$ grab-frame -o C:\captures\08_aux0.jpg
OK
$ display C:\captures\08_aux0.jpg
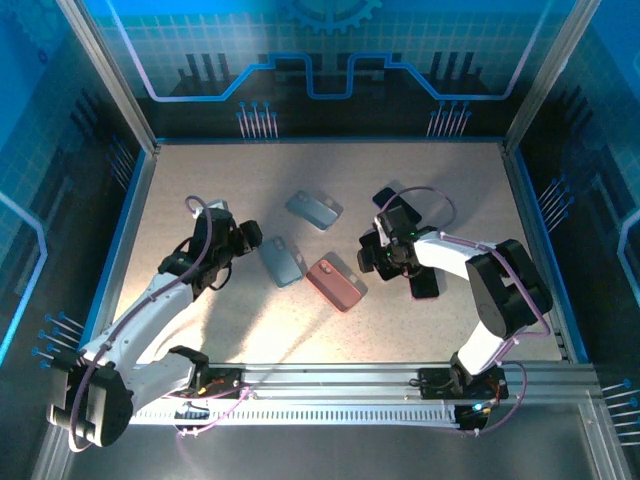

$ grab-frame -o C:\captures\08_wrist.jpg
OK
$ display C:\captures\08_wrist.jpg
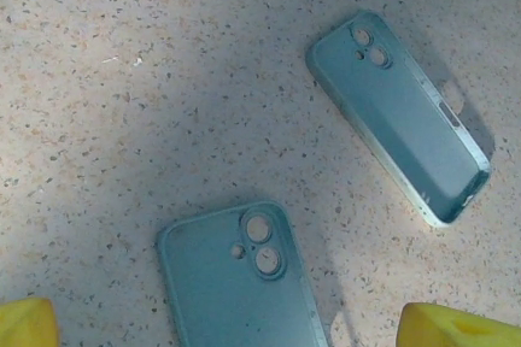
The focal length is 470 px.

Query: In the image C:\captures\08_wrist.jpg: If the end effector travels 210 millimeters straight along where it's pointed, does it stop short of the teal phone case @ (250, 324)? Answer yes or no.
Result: no
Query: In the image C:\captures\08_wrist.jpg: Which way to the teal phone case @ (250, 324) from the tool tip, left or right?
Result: My answer: right.
